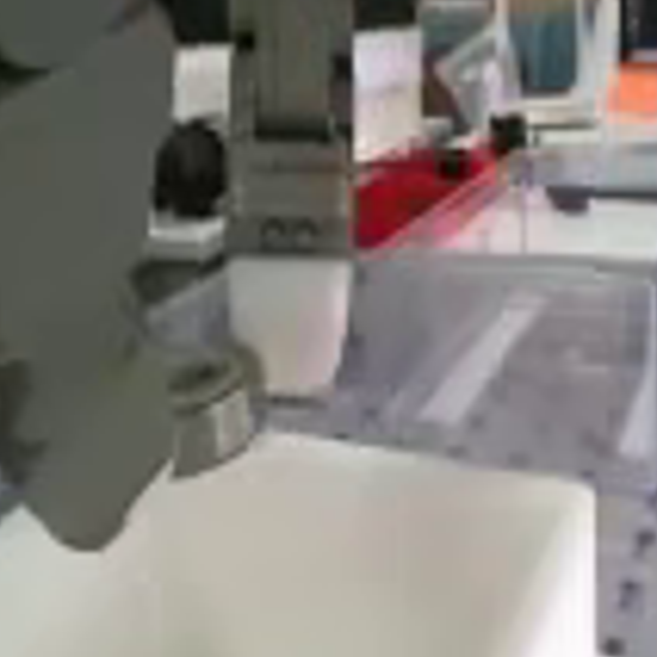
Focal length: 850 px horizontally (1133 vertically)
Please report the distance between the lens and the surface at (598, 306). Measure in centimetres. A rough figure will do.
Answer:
28 cm
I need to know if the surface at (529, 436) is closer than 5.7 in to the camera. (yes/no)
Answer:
No
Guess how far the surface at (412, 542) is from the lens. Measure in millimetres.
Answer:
175 mm
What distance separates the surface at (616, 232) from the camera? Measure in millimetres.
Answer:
429 mm
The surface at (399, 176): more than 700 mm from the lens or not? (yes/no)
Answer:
Yes
